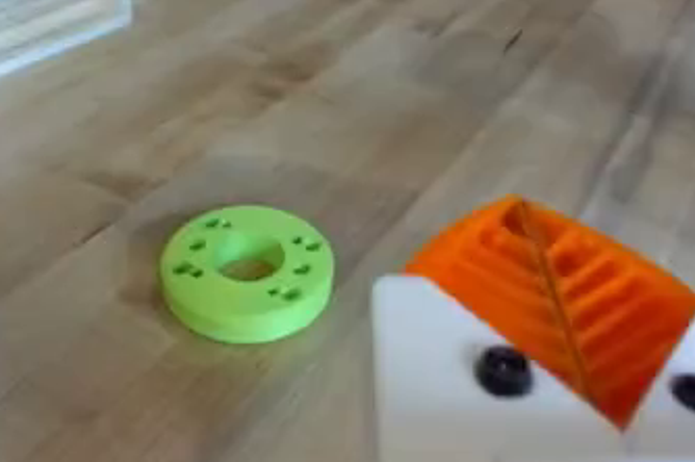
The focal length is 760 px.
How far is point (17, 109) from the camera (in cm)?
53.8
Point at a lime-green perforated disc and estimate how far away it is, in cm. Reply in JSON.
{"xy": [248, 259], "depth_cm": 41.4}
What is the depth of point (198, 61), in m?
0.612
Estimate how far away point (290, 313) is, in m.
0.371
